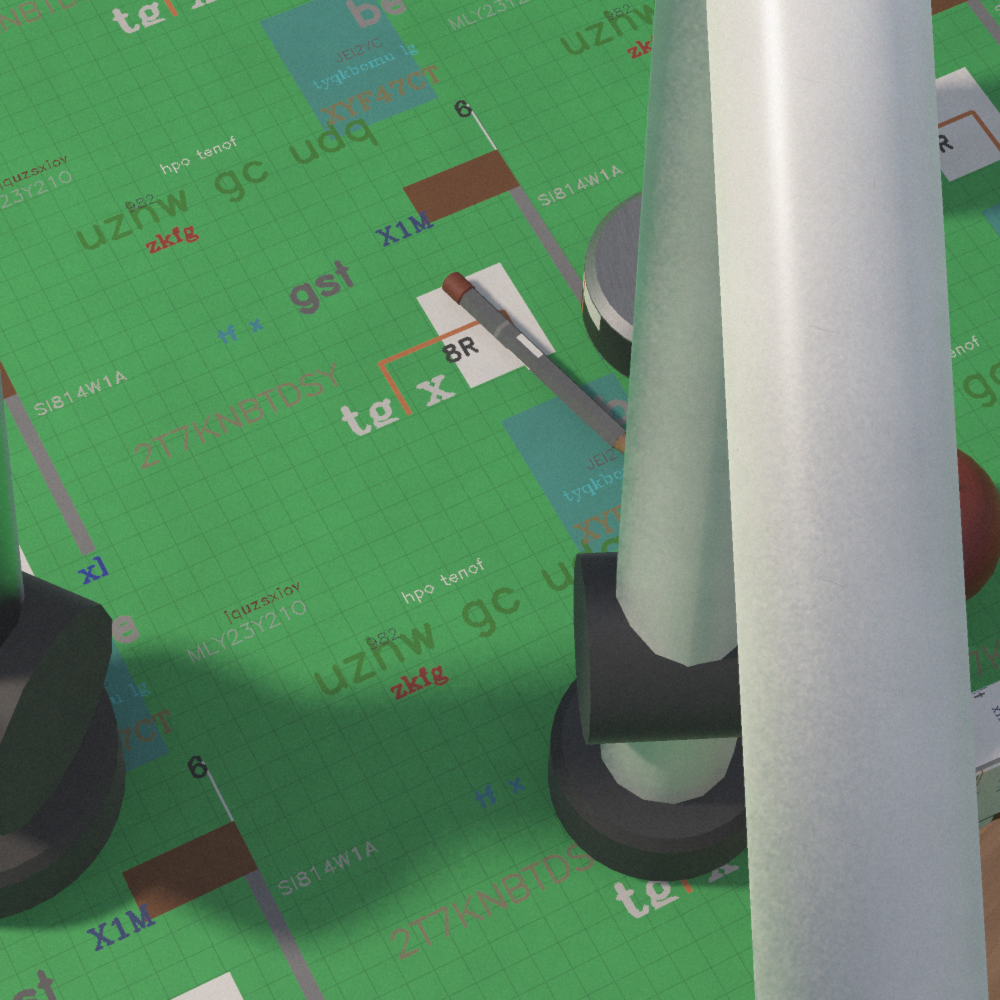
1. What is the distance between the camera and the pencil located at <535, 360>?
The pencil located at <535, 360> sits about 43 inches away.
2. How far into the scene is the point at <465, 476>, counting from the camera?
Roughly 42 inches from the viewpoint.
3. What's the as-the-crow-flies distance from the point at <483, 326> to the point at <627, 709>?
About 10 inches apart.
